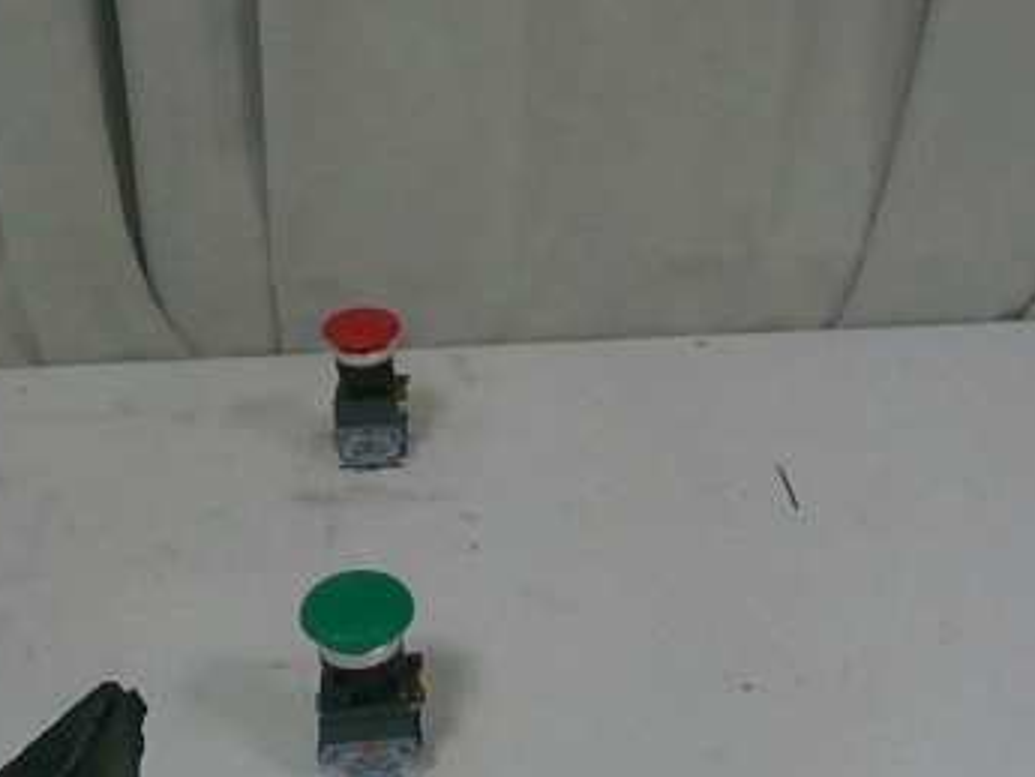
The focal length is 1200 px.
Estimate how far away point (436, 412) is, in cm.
65.5
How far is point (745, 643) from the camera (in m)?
0.490
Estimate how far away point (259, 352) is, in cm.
71.1
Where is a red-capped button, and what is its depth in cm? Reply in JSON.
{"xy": [367, 328], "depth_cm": 58.1}
